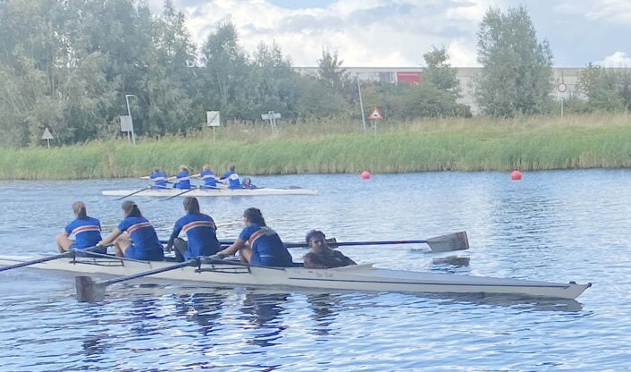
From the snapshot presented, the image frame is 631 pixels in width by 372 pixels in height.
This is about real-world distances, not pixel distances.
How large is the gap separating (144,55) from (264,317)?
55.4m

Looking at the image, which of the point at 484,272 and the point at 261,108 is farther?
the point at 261,108

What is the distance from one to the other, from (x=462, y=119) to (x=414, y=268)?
3471 centimetres

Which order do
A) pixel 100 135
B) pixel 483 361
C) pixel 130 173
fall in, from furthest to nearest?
pixel 100 135
pixel 130 173
pixel 483 361

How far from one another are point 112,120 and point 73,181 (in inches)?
715

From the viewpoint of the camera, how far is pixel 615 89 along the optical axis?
226 ft

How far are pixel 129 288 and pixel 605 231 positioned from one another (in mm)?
9787

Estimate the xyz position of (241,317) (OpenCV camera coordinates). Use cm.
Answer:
(-99, 177, 1372)

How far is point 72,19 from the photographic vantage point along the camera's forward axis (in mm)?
64161

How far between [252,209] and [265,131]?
135ft

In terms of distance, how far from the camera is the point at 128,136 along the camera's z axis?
63494 mm

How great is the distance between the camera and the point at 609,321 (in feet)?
40.1

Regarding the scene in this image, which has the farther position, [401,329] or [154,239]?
[154,239]

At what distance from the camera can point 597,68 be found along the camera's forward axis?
7087cm

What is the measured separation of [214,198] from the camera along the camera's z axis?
3492 centimetres

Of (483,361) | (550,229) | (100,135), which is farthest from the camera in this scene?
(100,135)

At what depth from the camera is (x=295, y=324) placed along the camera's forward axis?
514 inches

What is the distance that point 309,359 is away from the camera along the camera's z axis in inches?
436

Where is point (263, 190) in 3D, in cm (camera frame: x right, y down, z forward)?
(-171, 13, 3340)

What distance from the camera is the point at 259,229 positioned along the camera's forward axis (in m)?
15.7

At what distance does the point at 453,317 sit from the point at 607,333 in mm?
2012

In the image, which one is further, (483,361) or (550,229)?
(550,229)

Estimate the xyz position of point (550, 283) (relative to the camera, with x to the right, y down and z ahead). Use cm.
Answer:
(306, 127, 1351)
